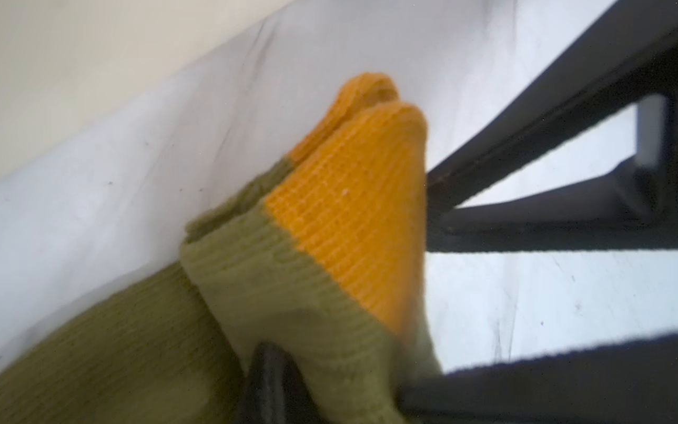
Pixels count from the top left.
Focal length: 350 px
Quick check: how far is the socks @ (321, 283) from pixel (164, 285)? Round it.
About 5 centimeters apart.
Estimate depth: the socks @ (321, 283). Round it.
It's 7 centimeters away.
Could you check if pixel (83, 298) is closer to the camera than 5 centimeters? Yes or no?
No
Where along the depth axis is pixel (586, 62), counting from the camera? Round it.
About 8 centimeters.
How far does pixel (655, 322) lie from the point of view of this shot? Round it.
It's roughly 25 centimeters from the lens.
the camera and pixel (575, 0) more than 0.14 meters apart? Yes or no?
Yes
